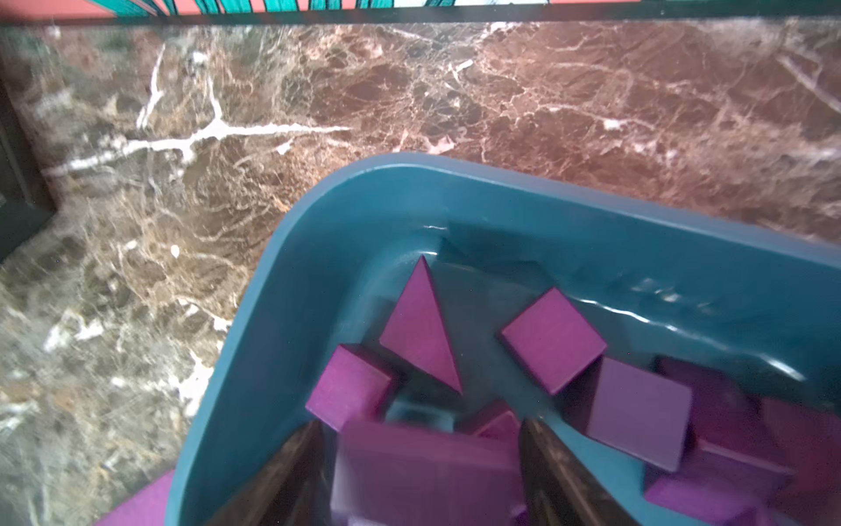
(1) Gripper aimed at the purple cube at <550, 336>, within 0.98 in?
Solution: no
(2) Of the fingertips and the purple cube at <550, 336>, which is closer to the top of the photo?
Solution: the purple cube at <550, 336>
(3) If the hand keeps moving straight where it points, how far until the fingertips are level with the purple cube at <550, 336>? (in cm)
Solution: 3.2
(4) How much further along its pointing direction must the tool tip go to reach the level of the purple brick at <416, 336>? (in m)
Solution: 0.039
